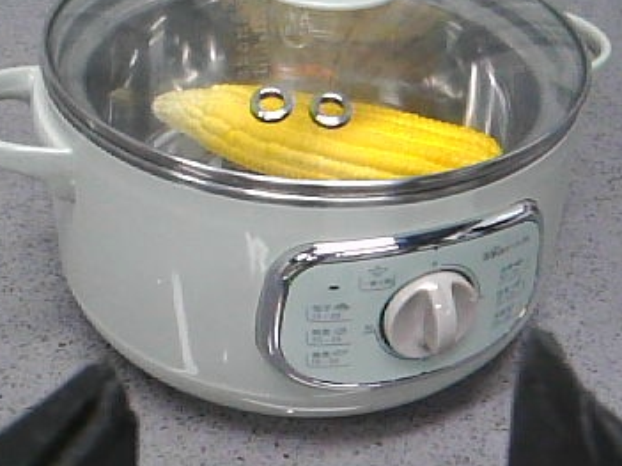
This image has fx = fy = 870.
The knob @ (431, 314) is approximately 4.0 cm in width.
